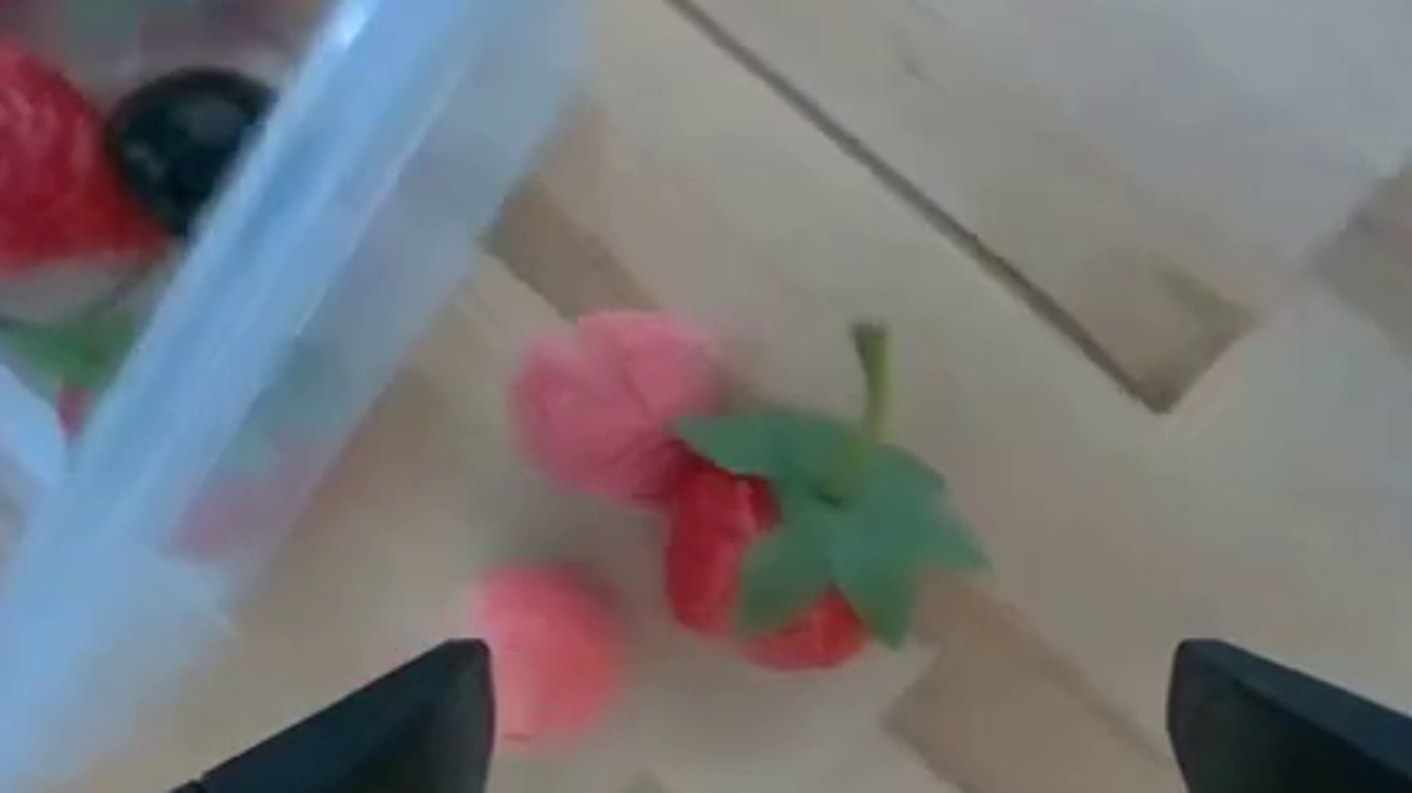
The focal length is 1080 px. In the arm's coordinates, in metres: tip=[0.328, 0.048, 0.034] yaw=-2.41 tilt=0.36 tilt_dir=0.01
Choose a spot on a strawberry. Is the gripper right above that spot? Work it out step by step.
Strawberry: at (814, 524)
Going straight down, the gripper lands at: (898, 639)
Offset right in the picture ≈ -0.010 m
Offset up in the picture ≈ 0.013 m
Picture right, in the arm's axes = (cos(yaw), sin(yaw)) = (cos(-2.41), sin(-2.41)) = (-0.744, -0.668)
Picture up, in the arm's axes = (-sin(yaw), cos(yaw)) = (0.668, -0.744)
Move = offset right * picture right + offset up * picture up = -0.010 * (-0.744, -0.668) + 0.013 * (0.668, -0.744) = (0.016, -0.003) m
New position = tip + move = (0.328, 0.048) + (0.016, -0.003) = (0.344, 0.045) m
Length of the move = sqrt(0.016^2 + (-0.003)^2) = 0.016 m
Lined up (within 0.02 m)? 0.016 < 0.02, so yes
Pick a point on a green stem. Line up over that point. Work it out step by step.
Green stem: at (873, 340)
Going straight down, the gripper lands at: (898, 639)
Offset right in the picture ≈ -0.007 m
Offset up in the picture ≈ 0.036 m
Picture right, in the arm's axes = (cos(yaw), sin(yaw)) = (cos(-2.41), sin(-2.41)) = (-0.744, -0.668)
Picture up, in the arm's axes = (-sin(yaw), cos(yaw)) = (0.668, -0.744)
Move = offset right * picture right + offset up * picture up = -0.007 * (-0.744, -0.668) + 0.036 * (0.668, -0.744) = (0.029, -0.022) m
New position = tip + move = (0.328, 0.048) + (0.029, -0.022) = (0.357, 0.026) m
Length of the move = sqrt(0.029^2 + (-0.022)^2) = 0.036 m
Lined up to begin with (within 0.02 m)? 0.036 >= 0.02, so no
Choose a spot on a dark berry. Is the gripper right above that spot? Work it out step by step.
Dark berry: at (185, 123)
Going straight down, the gripper lands at: (898, 639)
Offset right in the picture ≈ -0.097 m
Offset up in the picture ≈ 0.066 m
Picture right, in the arm's axes = (cos(yaw), sin(yaw)) = (cos(-2.41), sin(-2.41)) = (-0.744, -0.668)
Picture up, in the arm's axes = (-sin(yaw), cos(yaw)) = (0.668, -0.744)
Move = offset right * picture right + offset up * picture up = -0.097 * (-0.744, -0.668) + 0.066 * (0.668, -0.744) = (0.116, 0.016) m
New position = tip + move = (0.328, 0.048) + (0.116, 0.016) = (0.444, 0.064) m
Length of the move = sqrt(0.116^2 + 0.016^2) = 0.117 m
Lined up (within 0.02 m)? 0.117 >= 0.02, so no
